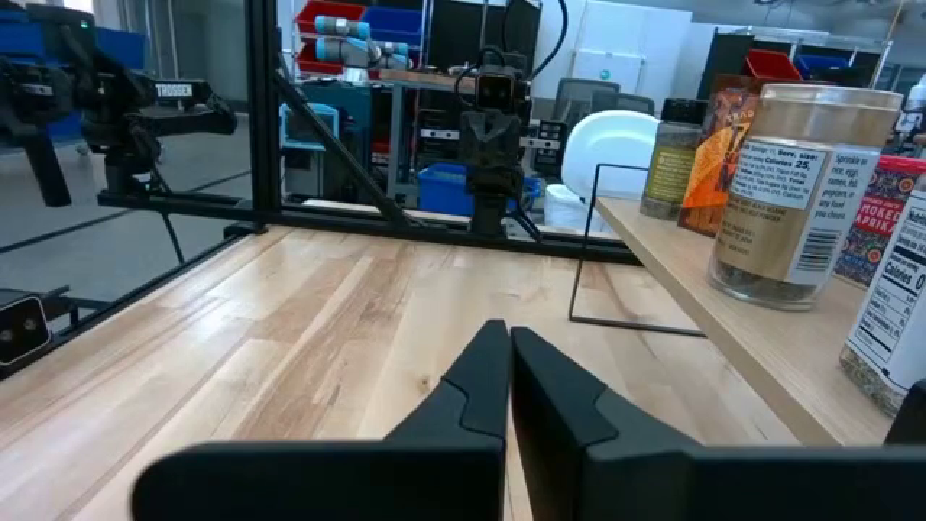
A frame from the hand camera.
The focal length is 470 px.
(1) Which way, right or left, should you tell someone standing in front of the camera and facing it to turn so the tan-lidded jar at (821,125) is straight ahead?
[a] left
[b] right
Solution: [a]
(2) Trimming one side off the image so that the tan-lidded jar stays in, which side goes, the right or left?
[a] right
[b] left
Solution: [b]
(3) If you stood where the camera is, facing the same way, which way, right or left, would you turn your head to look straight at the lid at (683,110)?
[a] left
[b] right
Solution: [b]
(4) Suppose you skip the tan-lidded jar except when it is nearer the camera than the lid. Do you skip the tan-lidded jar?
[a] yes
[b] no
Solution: [b]
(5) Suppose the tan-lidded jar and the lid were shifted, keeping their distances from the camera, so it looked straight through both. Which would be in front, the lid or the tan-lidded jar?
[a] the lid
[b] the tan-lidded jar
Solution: [b]
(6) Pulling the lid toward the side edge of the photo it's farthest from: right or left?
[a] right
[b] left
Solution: [b]
